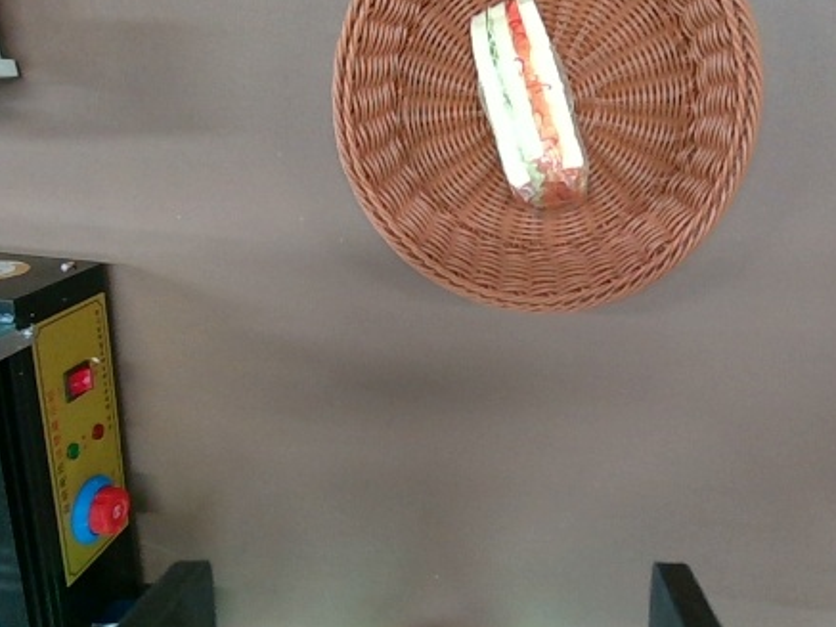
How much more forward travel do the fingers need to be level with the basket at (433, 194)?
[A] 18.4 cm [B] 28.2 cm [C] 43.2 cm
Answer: C
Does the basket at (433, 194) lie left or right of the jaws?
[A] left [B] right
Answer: A
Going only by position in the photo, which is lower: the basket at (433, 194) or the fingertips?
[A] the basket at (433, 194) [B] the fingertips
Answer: B
